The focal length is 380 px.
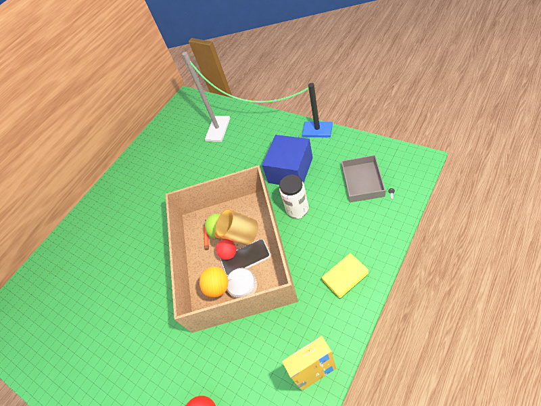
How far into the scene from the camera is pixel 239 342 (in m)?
1.002

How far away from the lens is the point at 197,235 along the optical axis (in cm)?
121.1

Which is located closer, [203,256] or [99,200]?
[203,256]

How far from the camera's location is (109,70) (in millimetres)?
1337

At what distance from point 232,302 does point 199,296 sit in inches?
7.52

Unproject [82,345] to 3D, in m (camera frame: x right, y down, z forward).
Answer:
(-0.530, 0.402, 1.086)

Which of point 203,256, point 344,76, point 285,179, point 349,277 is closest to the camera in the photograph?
point 349,277

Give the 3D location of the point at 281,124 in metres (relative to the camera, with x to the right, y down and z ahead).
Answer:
(0.041, -0.289, 1.413)

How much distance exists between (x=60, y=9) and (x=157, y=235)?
2.396 feet

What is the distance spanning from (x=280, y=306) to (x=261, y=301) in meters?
0.077

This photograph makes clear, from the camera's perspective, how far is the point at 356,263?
3.362ft

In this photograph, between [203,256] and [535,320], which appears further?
[535,320]

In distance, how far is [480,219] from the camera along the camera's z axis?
170.9 cm

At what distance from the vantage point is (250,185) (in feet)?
4.017

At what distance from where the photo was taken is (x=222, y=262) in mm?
1130

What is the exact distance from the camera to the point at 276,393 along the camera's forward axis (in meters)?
0.917

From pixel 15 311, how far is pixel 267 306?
80.7cm
